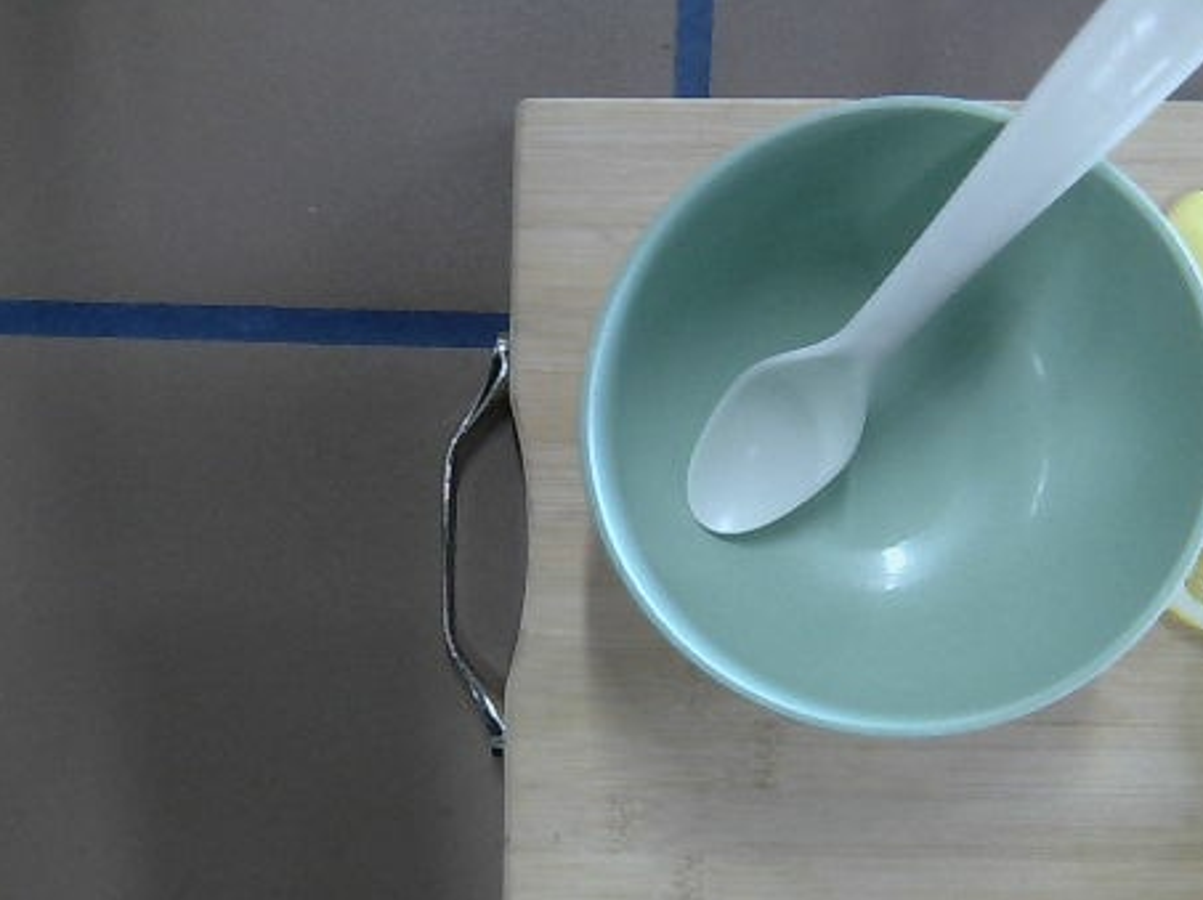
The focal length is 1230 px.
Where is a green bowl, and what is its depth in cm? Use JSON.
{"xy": [1013, 526], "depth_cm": 30.3}
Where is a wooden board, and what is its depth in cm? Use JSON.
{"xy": [694, 832], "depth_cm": 34.2}
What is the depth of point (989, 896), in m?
0.34
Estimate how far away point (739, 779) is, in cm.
34.1
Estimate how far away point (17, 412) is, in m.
0.35
